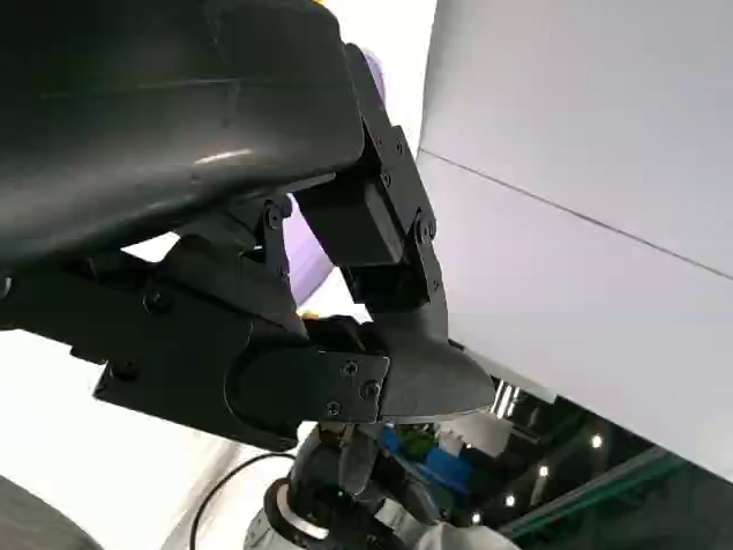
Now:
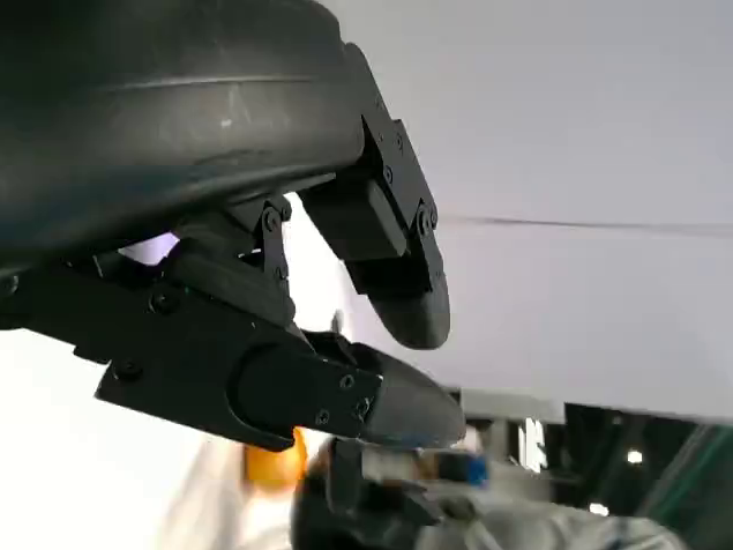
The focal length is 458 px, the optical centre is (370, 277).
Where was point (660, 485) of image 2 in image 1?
[608, 474]
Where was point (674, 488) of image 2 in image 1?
[620, 480]
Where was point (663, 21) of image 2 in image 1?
out of view
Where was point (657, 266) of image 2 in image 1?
[728, 318]
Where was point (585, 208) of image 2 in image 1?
[687, 237]
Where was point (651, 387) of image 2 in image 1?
[657, 416]
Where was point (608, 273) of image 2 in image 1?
[675, 305]
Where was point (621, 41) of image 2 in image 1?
out of view
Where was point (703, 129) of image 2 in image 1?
out of view
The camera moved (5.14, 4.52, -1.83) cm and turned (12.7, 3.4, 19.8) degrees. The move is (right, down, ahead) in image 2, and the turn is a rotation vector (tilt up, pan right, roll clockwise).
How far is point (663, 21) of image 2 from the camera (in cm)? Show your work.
Match in image 1: out of view, so can't triangulate
Depth by eye ≈ 48.4 cm
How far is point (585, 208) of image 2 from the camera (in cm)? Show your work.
Match in image 1: (687, 237)
Lens distortion: small
Corrected for the turn = (687, 237) rotated by (-12.7, -3.4, -19.8) degrees = (630, 241)
Disparity in x = 630 - 585 = 45 px
Pixels from centre = 630 - 370 = 260 px
Depth = (focal length · move right - pixels from centre · move ahead) / disparity = (458 · 5.14 - 260 · (-1.83)) / 45 = (2354.12 - (-475.8)) / 45 = 2829.92 / 45 = 62.9 cm
